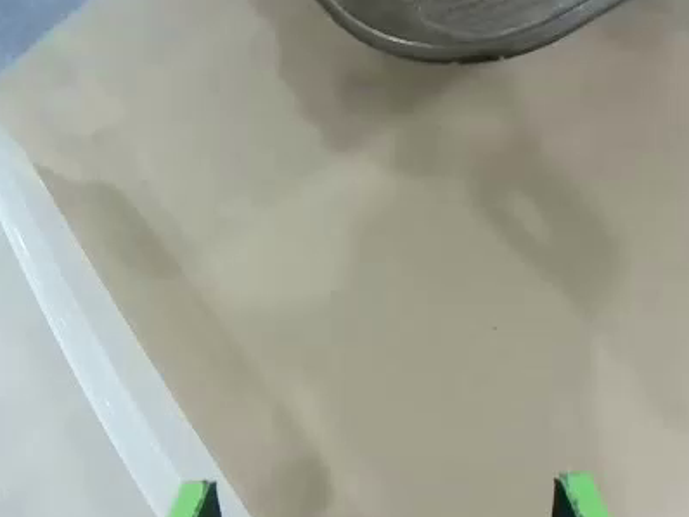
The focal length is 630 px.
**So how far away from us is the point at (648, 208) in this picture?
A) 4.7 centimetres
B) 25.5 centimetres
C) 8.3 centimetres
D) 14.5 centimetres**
B)

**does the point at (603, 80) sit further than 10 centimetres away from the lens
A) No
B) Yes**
B)

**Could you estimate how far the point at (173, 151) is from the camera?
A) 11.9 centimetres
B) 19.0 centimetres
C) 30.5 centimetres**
C)

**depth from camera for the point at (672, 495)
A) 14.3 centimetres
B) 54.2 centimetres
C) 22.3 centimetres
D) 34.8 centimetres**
C)

